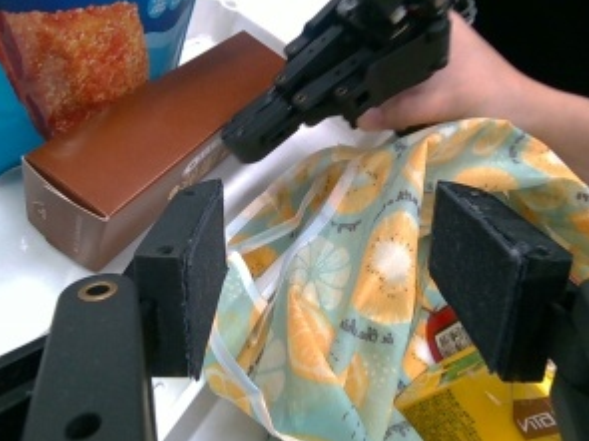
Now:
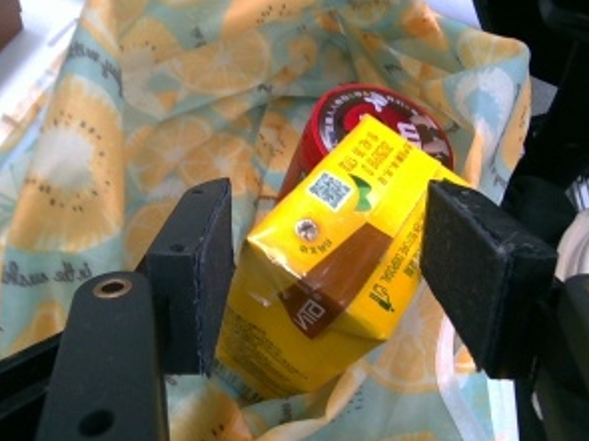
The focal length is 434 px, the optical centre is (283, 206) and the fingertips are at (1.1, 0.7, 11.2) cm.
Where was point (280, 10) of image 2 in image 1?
[493, 188]
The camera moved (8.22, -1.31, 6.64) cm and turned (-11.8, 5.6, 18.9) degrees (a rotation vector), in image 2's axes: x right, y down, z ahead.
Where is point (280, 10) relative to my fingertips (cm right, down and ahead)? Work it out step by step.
In image 1: (493, 188)
Lens distortion: small
Corrected for the turn = (493, 188) rotated by (11.8, -5.6, -18.9) degrees = (420, 39)
Disparity in x = 420 - 280 = 140 px
Pixels from centre = 420 - 283 = 137 px
Depth = (focal length * move right - pixels from centre * move ahead) / disparity = (434 * 8.22 - 137 * 6.64) / 140 = (3567.48 - 909.68) / 140 = 2657.8 / 140 = 19.0 cm
Right of the camera = (x - centre x) * depth / focal length = (280 - 283) * 19.0 / 434 = -0.1 cm
Down from the camera = (y - centre y) * depth / focal length = (10 - 206) * 19.0 / 434 = -8.6 cm
From the fingertips = (right, down, depth) - fingertips = (-0.1, -8.6, 19.0) - (1.1, 0.7, 11.2) = (-1.2, -9.3, 7.8) cm
Between the fingers? no
